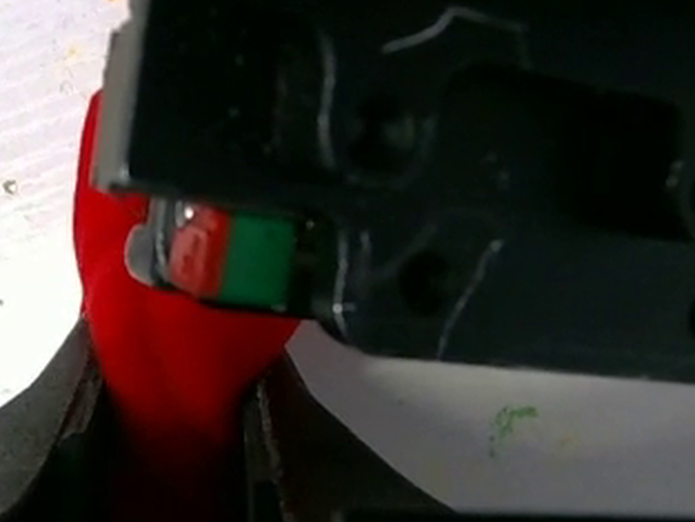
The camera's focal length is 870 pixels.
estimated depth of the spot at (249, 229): 4.8 centimeters
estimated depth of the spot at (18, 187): 16.5 centimeters
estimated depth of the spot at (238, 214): 4.8 centimeters
